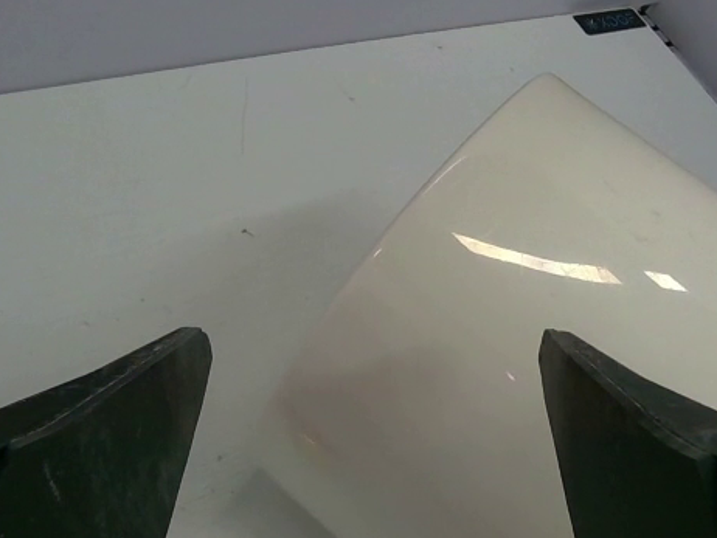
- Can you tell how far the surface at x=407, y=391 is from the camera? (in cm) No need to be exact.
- 19cm
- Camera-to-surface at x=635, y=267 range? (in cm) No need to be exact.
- 20cm
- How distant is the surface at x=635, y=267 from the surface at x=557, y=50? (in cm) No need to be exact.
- 55cm
